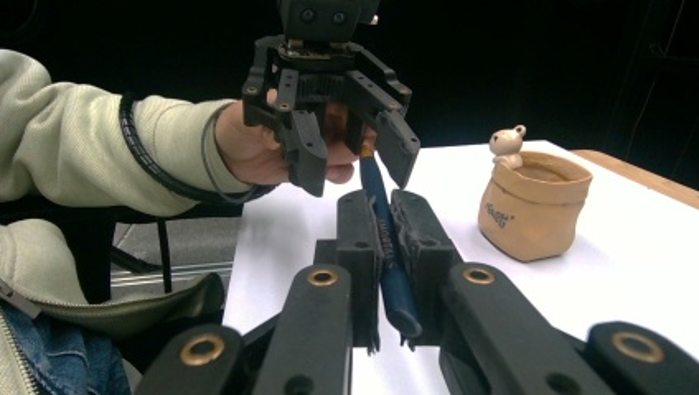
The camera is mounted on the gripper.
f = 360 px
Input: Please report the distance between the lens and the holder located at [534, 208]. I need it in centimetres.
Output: It's roughly 28.8 cm from the lens.
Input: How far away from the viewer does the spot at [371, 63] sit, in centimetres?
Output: 22.7 cm or so.
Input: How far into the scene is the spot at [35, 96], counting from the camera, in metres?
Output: Approximately 0.316 m.
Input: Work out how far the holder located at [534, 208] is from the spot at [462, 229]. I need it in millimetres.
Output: I get 83 mm.
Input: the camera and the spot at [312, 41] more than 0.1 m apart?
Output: Yes
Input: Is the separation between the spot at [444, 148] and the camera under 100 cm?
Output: Yes
